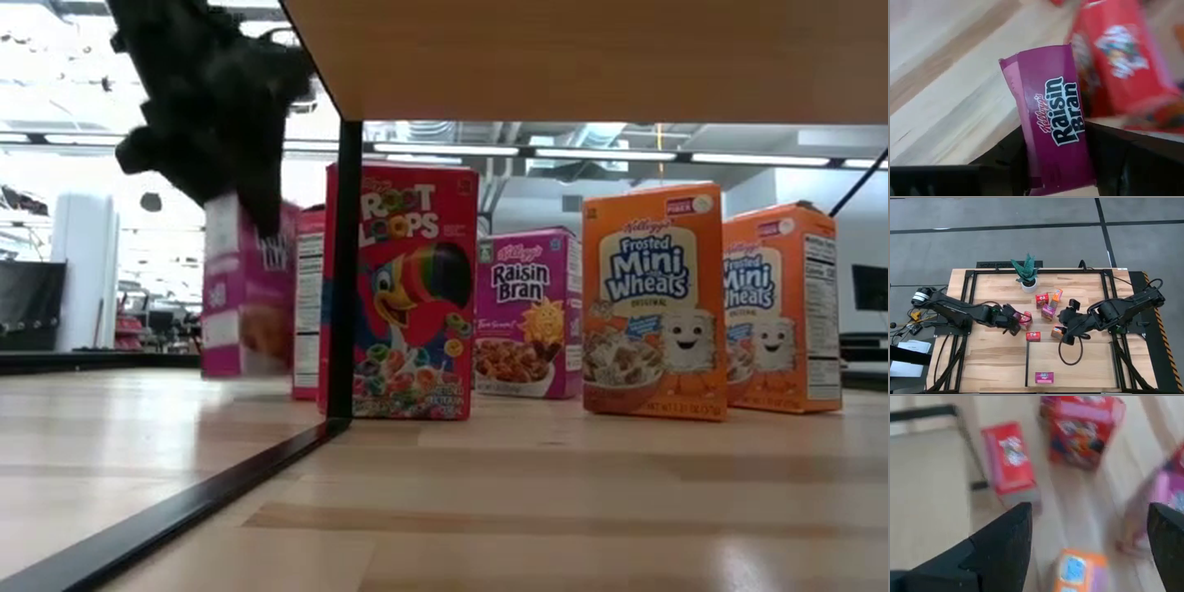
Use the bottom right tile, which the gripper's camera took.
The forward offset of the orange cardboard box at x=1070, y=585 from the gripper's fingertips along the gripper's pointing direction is 9.1 centimetres.
